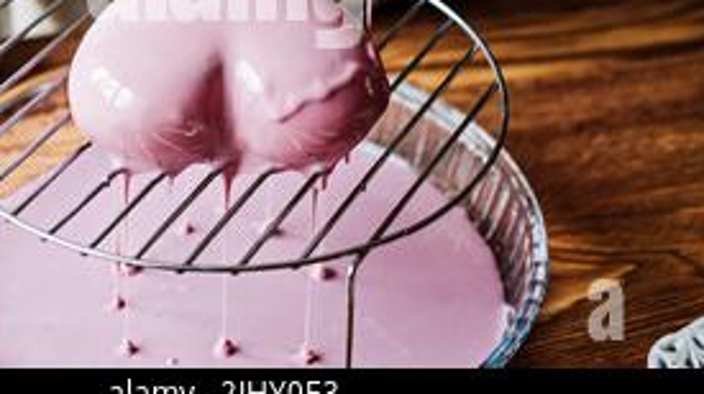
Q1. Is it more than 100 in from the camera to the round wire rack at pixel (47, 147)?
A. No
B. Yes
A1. A

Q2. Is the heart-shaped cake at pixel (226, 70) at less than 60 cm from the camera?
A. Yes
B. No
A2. B

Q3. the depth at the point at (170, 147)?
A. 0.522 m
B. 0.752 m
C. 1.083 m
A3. C

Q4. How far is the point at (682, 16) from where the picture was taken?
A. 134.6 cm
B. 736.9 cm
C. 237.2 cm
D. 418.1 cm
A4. A

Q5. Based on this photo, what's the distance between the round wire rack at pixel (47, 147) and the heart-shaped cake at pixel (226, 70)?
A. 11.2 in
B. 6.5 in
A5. B

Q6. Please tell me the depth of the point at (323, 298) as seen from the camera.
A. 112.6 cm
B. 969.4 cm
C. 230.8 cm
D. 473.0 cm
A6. A

